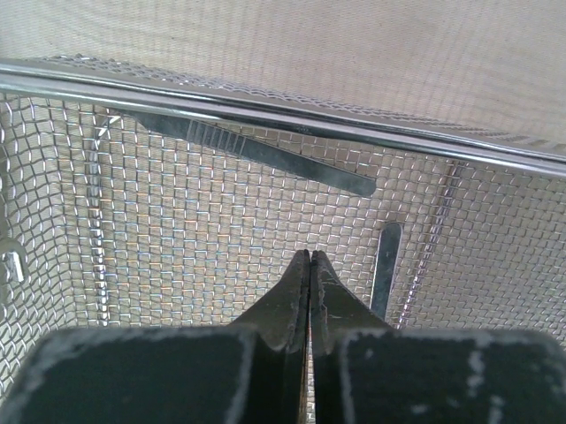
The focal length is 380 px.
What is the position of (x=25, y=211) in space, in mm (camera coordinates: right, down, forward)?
(-110, 0, 172)

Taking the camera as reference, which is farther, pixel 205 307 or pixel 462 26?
pixel 205 307

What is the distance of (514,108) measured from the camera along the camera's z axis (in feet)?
0.521

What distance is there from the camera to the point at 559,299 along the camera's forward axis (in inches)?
8.33

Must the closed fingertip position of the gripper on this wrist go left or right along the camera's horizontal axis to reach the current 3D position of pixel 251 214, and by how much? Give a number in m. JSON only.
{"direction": "left", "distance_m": 0.025}

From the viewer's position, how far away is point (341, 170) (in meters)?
0.170

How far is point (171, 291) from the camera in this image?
0.653ft

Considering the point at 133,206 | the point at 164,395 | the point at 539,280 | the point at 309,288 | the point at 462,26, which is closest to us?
the point at 164,395

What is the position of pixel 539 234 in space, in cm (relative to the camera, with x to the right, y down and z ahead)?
(13.7, 1.2, 19.0)

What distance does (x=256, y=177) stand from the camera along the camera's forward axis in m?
0.171

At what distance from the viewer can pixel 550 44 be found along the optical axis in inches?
5.78

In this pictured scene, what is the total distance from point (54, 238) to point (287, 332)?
14.8 centimetres

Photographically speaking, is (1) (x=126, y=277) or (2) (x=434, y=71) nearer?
(2) (x=434, y=71)

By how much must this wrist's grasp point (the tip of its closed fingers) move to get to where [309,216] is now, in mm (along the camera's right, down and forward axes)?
(2, -16, 32)

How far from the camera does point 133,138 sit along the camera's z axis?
16.1 centimetres

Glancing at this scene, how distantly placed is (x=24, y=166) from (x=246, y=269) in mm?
104

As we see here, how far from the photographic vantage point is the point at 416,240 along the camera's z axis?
0.621 feet

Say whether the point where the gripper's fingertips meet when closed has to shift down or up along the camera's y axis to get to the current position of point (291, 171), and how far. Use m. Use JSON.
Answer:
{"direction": "up", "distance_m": 0.036}

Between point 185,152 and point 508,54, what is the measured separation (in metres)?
0.141

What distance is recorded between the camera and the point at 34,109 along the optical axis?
0.507 feet

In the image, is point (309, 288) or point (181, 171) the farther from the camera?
point (181, 171)

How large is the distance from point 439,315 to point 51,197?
207mm

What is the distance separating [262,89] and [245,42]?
1.8 cm

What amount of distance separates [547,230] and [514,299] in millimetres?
47

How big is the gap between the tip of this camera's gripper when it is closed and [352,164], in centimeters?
4.9

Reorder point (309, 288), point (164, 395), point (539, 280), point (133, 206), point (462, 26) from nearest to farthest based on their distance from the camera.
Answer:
point (164, 395) → point (309, 288) → point (462, 26) → point (133, 206) → point (539, 280)

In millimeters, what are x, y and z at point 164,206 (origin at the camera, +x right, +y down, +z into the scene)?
(-53, -3, 177)
